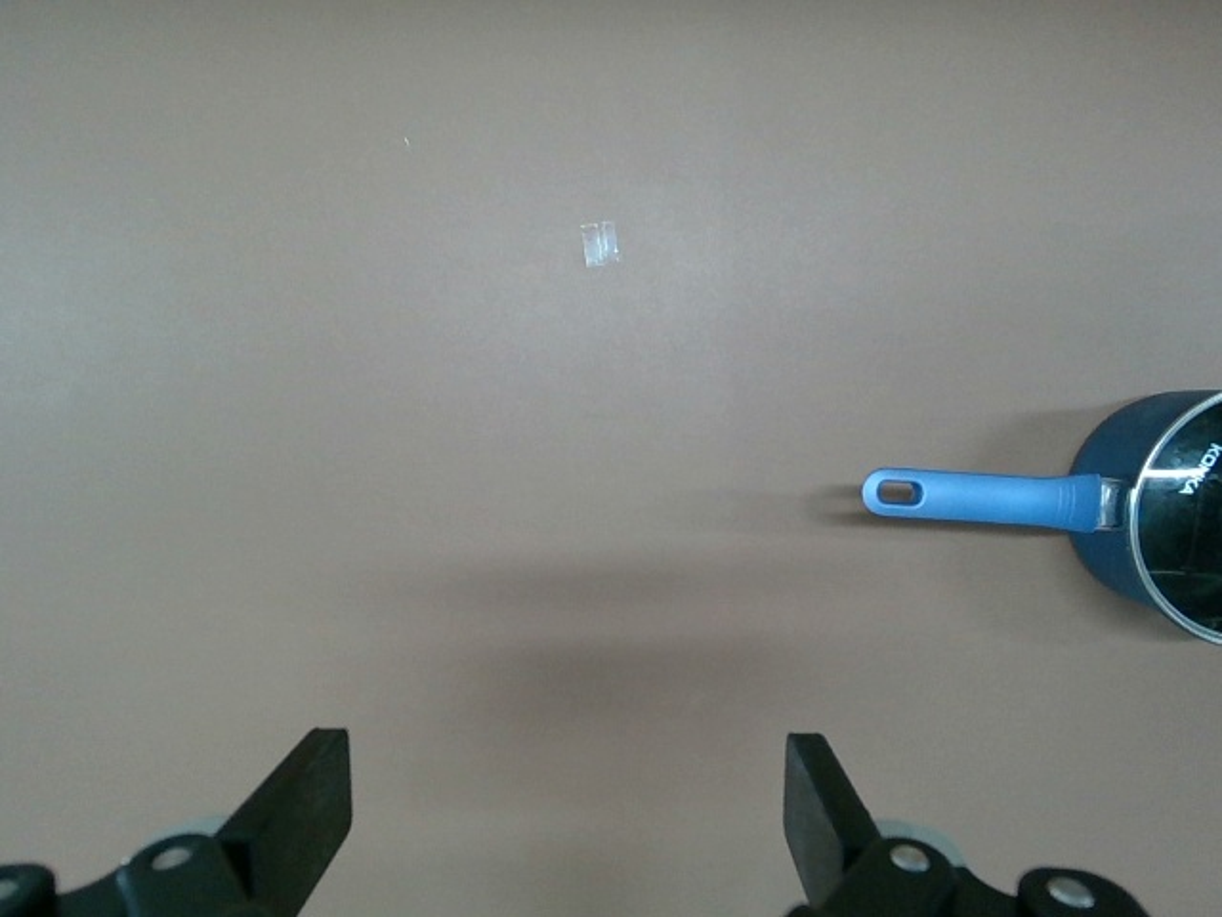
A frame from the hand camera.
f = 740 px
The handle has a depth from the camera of 452 mm.
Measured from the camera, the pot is 459 mm away.
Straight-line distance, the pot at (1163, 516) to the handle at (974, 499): 124 mm.
